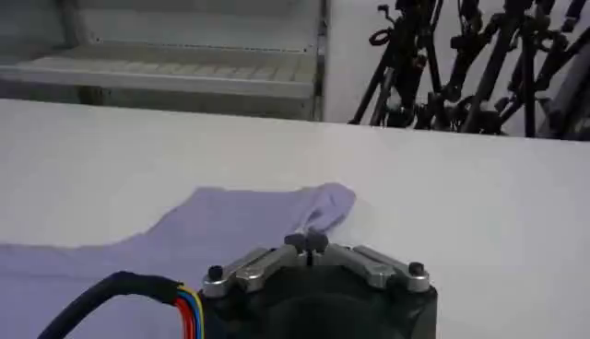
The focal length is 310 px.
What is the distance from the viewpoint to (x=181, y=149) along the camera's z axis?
0.355 m

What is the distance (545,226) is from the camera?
266 millimetres

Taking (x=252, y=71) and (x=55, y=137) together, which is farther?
(x=252, y=71)

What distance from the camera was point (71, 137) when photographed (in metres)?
0.374

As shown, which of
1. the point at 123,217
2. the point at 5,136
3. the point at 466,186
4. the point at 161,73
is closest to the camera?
the point at 123,217

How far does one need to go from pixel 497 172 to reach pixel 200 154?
335mm

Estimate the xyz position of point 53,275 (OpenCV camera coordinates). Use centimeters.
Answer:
(-16.5, 6.7, 20.3)

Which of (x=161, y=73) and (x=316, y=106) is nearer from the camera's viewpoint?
(x=161, y=73)

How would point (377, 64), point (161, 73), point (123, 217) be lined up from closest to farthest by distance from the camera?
point (123, 217)
point (161, 73)
point (377, 64)

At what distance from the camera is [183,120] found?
42.7 centimetres

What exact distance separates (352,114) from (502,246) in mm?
996

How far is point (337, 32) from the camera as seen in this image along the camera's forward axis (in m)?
1.041

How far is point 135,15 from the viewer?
3.575 feet

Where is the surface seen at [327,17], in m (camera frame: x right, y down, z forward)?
(0.096, -0.523, 1.004)

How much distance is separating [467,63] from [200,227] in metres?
0.877

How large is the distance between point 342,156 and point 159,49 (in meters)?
1.016

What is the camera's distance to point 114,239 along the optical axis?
0.235 meters

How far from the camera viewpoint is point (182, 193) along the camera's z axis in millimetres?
285

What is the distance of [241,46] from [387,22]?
517 millimetres

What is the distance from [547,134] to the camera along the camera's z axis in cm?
105.8

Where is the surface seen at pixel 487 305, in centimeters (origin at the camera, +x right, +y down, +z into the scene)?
(12.4, 8.5, 19.9)

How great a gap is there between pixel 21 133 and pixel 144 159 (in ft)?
0.611
